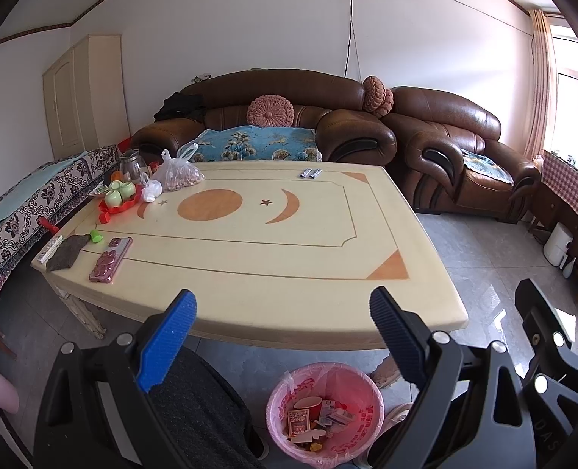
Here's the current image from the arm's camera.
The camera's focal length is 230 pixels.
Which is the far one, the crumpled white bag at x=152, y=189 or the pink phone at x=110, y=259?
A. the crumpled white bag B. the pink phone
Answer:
A
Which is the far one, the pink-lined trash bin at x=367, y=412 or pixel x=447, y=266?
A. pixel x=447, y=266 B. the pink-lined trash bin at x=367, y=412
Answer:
A
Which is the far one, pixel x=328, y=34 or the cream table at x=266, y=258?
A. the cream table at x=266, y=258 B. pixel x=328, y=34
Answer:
B
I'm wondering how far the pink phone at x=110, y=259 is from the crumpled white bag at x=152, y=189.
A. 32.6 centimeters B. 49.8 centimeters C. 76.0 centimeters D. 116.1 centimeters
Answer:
A
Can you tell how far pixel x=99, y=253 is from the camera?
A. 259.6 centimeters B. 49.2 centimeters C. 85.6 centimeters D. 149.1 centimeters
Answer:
B
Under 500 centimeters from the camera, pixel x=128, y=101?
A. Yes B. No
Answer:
A
